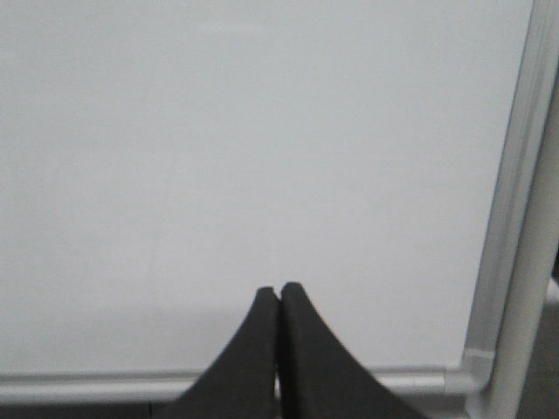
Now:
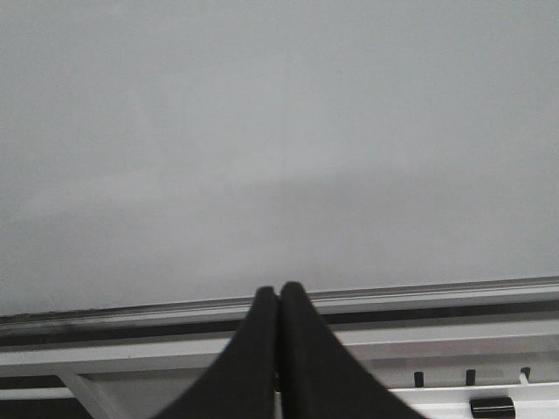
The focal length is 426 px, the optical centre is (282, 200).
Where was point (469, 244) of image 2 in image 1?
hidden
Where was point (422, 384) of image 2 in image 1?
out of view
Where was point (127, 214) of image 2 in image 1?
out of view
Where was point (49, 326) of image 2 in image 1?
out of view
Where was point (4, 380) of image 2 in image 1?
out of view
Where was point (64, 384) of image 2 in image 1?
out of view
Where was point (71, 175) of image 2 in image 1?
out of view
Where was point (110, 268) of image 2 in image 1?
out of view
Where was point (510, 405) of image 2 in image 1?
out of view
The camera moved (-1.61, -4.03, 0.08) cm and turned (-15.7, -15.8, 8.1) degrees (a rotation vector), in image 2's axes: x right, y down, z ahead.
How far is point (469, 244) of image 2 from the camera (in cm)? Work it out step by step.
Match in image 1: hidden, so can't triangulate
Estimated depth ≈ 26.4 cm
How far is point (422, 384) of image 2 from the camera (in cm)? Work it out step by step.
Match in image 1: out of view, so can't triangulate
Estimated depth ≈ 37.6 cm
